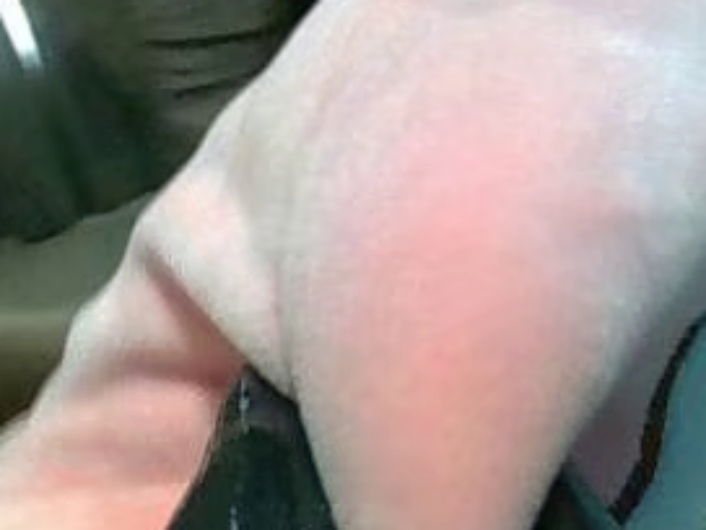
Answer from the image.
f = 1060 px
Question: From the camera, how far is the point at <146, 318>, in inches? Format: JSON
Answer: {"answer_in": 5.2}

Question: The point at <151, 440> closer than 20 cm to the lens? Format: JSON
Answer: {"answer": true}

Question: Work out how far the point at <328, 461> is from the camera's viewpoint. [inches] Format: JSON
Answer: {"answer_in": 2.7}

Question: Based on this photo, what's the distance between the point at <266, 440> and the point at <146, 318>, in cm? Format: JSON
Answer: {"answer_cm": 6.7}

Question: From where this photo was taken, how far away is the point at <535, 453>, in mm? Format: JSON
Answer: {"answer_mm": 68}

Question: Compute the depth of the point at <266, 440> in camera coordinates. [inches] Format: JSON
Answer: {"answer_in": 2.7}

